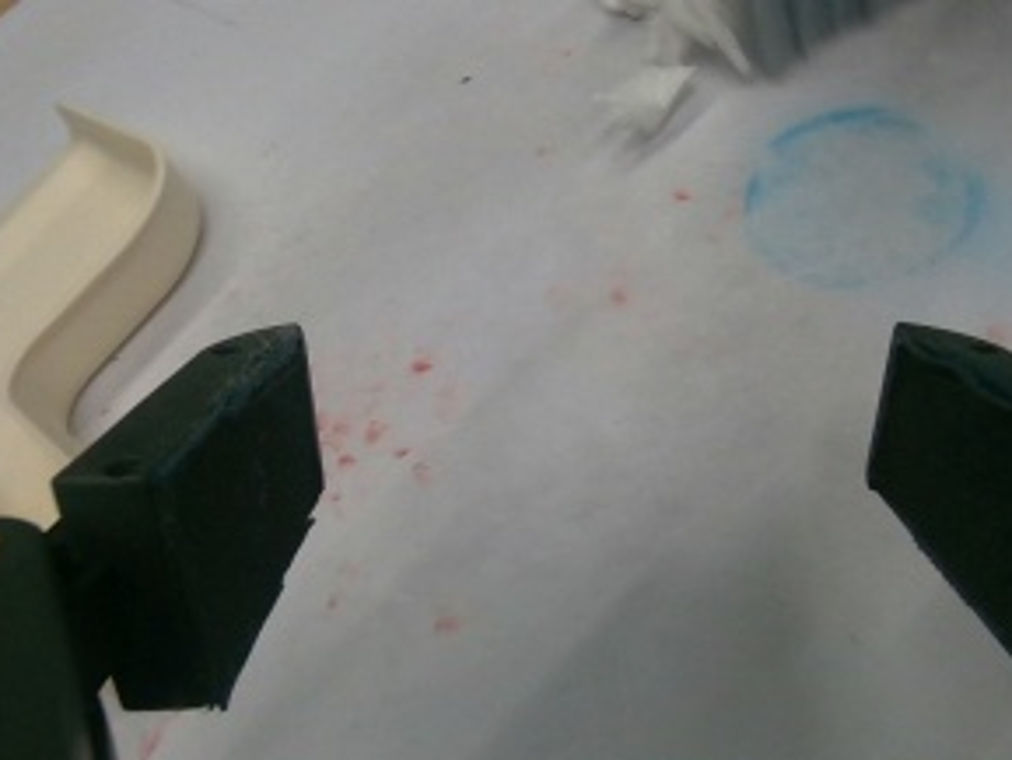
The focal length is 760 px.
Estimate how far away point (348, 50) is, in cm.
24.3
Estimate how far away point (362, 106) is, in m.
0.23
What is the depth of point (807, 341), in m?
0.14
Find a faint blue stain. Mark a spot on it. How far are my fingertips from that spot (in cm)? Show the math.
Where the fingertips would meet: at (590, 387), depth ≈ 10.8 cm
Faint blue stain: at (863, 201), depth ≈ 15.6 cm
Forward = object depth − fingertip depth = 15.6 − 10.8 = 4.8 cm
Right of the fingertips ≈ 5.8 cm
Down from the fingertips ≈ -4.0 cm
Distance = √(forward² + right² + down²) = √(4.8² + 5.8² + (-4.0)²) = 8.5 cm
